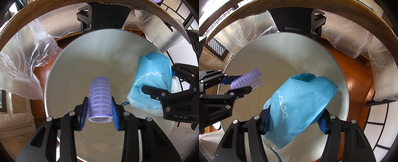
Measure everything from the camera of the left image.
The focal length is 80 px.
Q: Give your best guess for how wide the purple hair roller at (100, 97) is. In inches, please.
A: Somewhere near 1.4 in.
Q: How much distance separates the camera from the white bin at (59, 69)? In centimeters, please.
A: It's about 12.1 cm away.
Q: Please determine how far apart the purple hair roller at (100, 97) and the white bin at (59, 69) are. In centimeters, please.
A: It comes to 8.4 cm.
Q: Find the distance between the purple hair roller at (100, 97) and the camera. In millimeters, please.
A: That's 108 mm.
